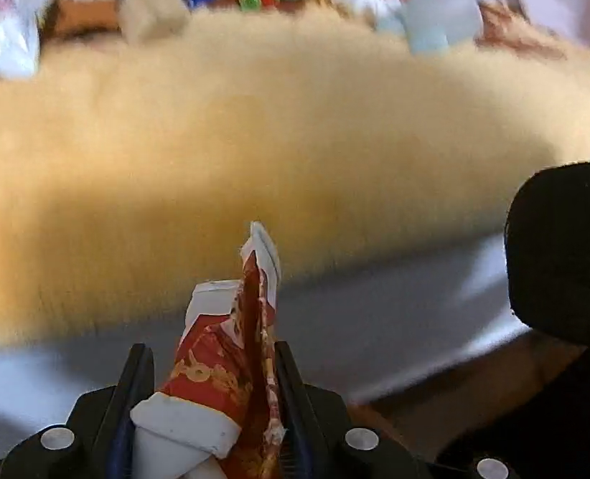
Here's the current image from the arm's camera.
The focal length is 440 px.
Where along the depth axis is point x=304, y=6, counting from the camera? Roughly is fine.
about 382mm
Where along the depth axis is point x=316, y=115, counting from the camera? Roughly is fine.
about 192mm
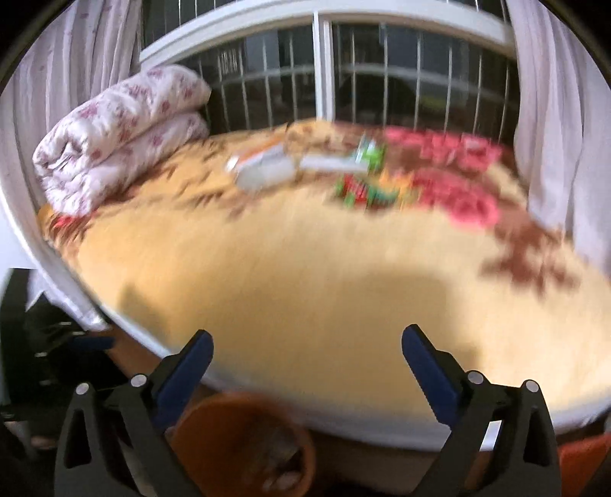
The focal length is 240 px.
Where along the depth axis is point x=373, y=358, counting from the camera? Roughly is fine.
about 142mm
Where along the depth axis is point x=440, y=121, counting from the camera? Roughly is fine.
about 597mm
